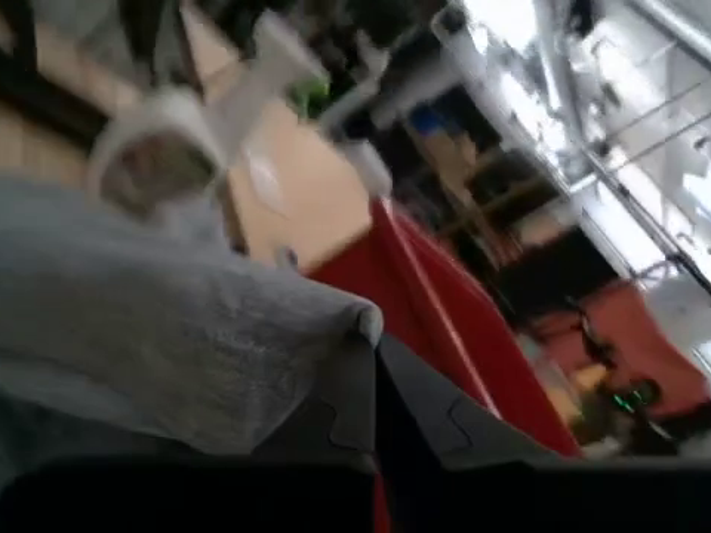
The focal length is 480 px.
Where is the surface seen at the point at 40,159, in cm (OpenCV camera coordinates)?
(-30.3, -10.3, 44.0)

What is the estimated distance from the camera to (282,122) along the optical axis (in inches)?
42.69

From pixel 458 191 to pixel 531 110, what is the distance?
78.34 inches

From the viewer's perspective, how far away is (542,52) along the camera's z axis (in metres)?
4.664

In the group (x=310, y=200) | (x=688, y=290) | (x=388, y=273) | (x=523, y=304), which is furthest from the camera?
(x=688, y=290)

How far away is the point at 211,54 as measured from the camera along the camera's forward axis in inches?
36.49

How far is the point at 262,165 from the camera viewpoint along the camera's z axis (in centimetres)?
83.9

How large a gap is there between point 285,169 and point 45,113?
48.4 cm

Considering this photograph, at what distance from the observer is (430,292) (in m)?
0.398

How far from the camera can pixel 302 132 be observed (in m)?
1.186

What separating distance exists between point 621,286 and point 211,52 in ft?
9.072

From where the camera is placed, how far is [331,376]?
8.1cm

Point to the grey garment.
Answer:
(348, 329)

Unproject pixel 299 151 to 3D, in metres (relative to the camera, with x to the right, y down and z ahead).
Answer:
(-0.126, -0.256, 1.071)

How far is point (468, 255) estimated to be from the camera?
307.0 centimetres

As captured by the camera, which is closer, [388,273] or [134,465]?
[134,465]

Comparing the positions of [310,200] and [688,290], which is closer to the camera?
[310,200]

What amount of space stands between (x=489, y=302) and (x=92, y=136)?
22.85 inches
